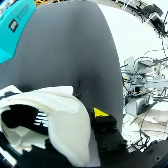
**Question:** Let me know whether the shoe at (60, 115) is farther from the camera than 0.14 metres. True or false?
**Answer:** False.

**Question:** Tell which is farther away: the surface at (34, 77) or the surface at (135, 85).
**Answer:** The surface at (135, 85) lies farther out.

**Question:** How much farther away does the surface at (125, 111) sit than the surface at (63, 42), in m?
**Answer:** That's about 0.686 metres.

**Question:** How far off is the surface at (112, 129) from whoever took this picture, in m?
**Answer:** It's roughly 0.064 metres from the lens.

